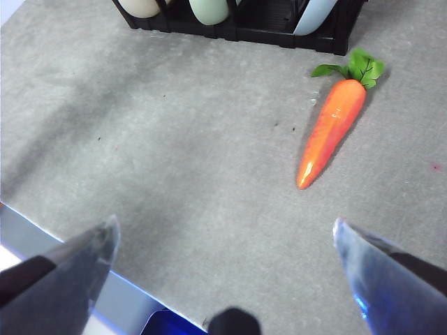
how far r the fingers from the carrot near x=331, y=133 Approx. 25.8 centimeters
